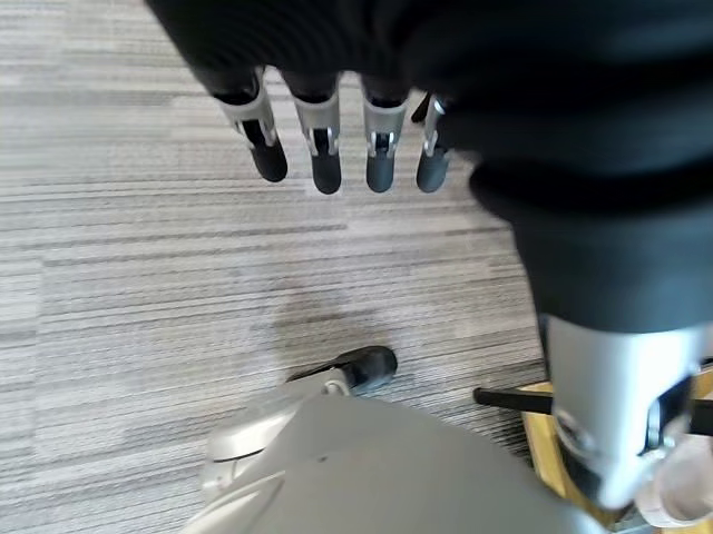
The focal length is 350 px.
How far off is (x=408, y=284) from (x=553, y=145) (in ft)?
1.896

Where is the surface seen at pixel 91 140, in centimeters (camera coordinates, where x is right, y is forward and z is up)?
(-43.4, 55.6, 23.4)

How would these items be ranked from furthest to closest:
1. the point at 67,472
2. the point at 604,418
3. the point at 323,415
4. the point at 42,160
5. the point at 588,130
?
the point at 42,160, the point at 67,472, the point at 323,415, the point at 604,418, the point at 588,130

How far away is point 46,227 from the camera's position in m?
0.516

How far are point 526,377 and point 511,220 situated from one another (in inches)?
25.83

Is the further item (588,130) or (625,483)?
(625,483)

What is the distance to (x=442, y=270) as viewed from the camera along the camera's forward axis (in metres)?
0.649

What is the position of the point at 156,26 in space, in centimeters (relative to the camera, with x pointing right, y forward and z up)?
(-37.0, 61.9, 46.6)

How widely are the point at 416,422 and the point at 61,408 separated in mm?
540

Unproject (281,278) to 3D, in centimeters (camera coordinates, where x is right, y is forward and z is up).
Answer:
(-13.8, 57.8, 1.4)

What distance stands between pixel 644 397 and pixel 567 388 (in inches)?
0.53

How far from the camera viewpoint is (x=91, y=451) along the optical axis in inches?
18.62

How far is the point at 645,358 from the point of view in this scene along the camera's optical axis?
0.208 feet

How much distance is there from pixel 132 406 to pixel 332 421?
42.0 centimetres

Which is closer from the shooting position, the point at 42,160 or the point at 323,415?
the point at 323,415

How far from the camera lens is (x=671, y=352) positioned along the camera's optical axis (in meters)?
0.062

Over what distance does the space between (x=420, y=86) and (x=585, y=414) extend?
0.077m

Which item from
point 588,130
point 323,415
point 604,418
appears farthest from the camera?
point 323,415

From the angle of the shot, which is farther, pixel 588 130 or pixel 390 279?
pixel 390 279

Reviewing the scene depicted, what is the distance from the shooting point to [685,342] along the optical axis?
0.061 m

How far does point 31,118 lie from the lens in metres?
0.542

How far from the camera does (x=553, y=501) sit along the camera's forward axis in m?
0.116

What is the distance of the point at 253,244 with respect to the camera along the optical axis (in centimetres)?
58.0
